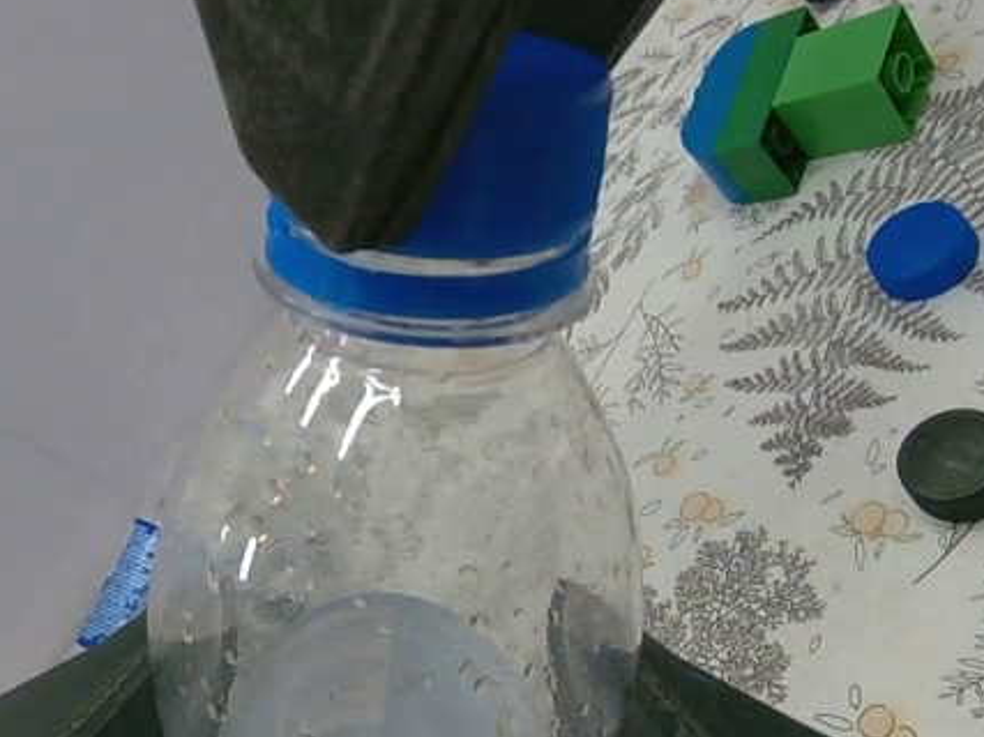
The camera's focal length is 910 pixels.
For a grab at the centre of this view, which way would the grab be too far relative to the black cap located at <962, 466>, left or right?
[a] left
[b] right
a
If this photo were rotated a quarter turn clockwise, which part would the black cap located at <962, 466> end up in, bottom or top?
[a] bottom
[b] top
a
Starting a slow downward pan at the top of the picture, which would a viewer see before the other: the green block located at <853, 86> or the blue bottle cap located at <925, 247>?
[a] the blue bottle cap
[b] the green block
b
